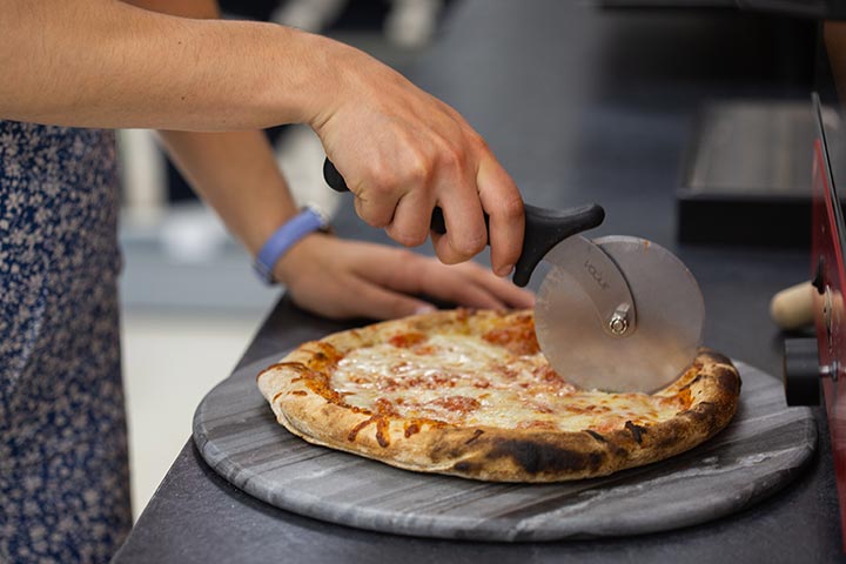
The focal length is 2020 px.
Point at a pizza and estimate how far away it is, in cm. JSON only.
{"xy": [487, 401], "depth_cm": 120.5}
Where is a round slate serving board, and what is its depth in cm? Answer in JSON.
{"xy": [490, 504], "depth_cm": 109.5}
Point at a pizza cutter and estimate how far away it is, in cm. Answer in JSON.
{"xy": [602, 301], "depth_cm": 121.9}
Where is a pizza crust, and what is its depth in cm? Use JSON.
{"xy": [483, 444], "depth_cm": 111.4}
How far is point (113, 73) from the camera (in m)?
1.125
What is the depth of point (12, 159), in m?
1.302
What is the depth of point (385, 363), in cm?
127.9
